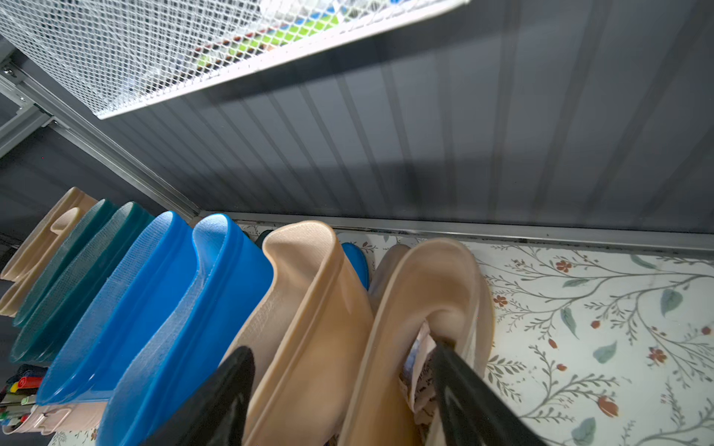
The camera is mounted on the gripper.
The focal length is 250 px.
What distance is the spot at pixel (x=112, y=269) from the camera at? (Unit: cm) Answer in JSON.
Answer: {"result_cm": 27.7}
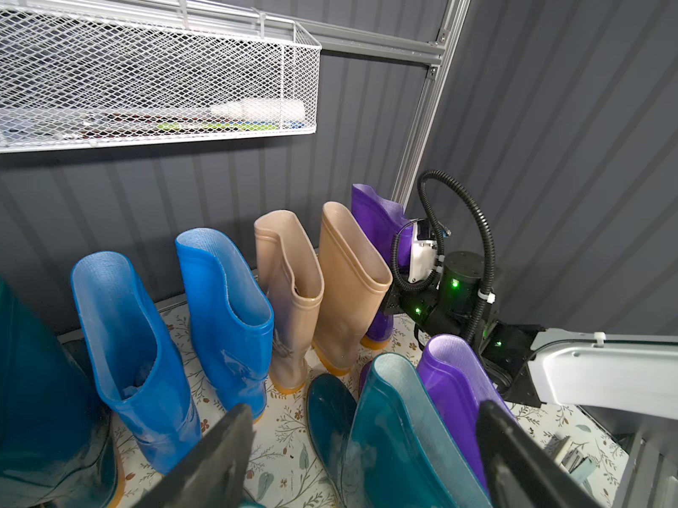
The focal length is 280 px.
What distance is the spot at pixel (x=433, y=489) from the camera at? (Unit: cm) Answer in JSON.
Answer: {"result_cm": 20.3}
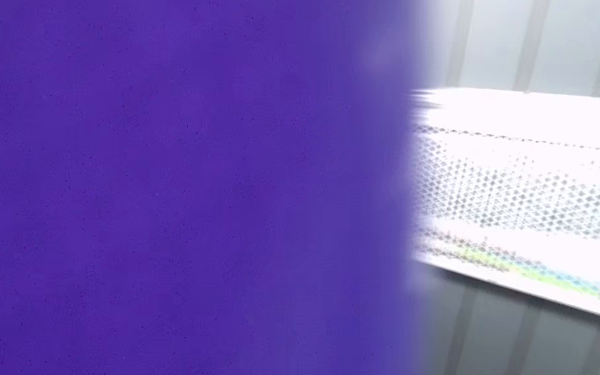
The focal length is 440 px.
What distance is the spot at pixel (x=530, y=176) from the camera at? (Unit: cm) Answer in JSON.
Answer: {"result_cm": 40.0}
